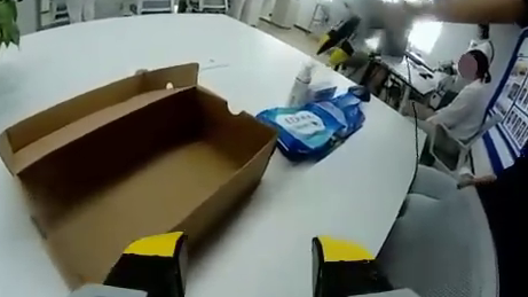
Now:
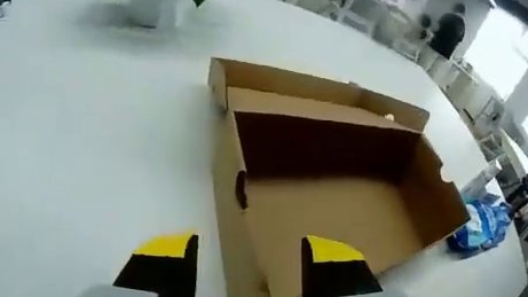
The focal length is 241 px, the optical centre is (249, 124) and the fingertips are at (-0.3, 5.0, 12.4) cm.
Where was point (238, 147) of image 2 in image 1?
[26, 200]
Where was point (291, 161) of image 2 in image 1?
[93, 176]
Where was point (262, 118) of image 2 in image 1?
[45, 161]
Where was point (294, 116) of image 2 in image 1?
[65, 143]
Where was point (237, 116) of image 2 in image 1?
[20, 176]
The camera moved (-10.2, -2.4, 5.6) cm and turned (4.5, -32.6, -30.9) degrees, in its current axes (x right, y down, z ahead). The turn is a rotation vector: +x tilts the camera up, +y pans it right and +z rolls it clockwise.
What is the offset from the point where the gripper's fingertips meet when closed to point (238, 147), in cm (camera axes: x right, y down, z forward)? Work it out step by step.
Match in image 1: (26, 200)
Lens distortion: too large to triangulate
Depth by eye ≈ 17.5 cm
Right of the camera = (x − centre x) × depth / focal length = (238 − 249) × 17.5 / 241 = -0.8 cm
Down from the camera = (y − centre y) × depth / focal length = (147 − 124) × 17.5 / 241 = 1.7 cm
From the fingertips = (right, down, depth) − fingertips = (-0.8, 1.7, 17.5) − (-0.3, 5.0, 12.4) = (-0.5, -3.3, 5.1) cm
Would closing now pinch that exact spot? no
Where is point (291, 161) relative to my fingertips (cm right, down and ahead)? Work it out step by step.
Match in image 1: (93, 176)
Lens distortion: too large to triangulate
Depth by eye ≈ 27.7 cm
Right of the camera = (x − centre x) × depth / focal length = (291 − 249) × 27.7 / 241 = 4.8 cm
Down from the camera = (y − centre y) × depth / focal length = (161 − 124) × 27.7 / 241 = 4.3 cm
From the fingertips = (right, down, depth) − fingertips = (4.8, 4.3, 27.7) − (-0.3, 5.0, 12.4) = (5.1, -0.7, 15.3) cm
Would closing now pinch that exact spot? no
